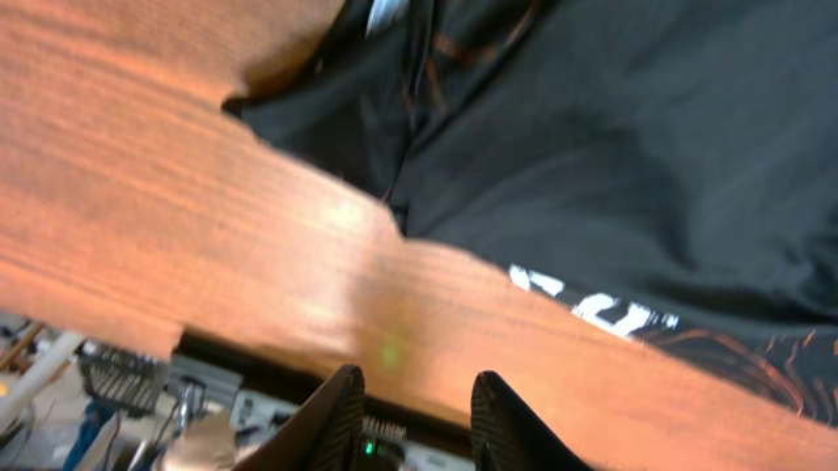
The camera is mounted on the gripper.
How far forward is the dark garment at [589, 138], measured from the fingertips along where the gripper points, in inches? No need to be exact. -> 4in
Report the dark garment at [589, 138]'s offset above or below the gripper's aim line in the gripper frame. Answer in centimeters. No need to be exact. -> Up 3cm
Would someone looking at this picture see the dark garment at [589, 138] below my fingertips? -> No
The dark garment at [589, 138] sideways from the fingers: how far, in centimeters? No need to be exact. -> Right 7cm
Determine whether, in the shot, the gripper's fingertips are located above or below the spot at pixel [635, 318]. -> Below
